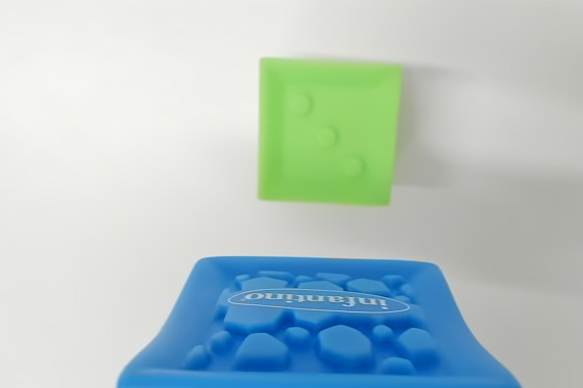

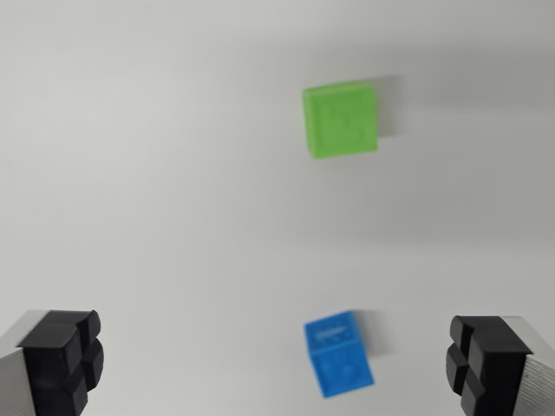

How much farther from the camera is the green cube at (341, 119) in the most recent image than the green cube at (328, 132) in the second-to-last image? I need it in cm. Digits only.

15.7

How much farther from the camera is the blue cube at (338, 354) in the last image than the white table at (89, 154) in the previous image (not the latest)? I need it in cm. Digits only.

16.9

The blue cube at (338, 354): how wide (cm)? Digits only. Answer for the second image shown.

5.4

